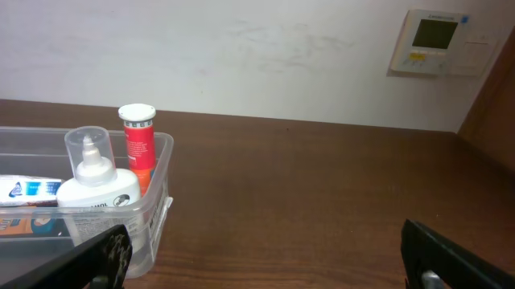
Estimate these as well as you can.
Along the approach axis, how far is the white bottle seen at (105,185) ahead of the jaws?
11.0 cm
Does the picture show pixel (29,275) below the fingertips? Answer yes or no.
yes
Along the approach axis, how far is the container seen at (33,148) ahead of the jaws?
19.3 cm
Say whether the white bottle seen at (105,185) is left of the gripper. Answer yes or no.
yes
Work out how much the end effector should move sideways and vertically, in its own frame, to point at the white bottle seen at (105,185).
left: 12.6 cm / down: 5.1 cm
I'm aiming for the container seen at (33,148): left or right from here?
left
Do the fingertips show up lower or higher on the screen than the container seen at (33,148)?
lower
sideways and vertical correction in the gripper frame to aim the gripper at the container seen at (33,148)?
left: 25.4 cm / down: 5.6 cm
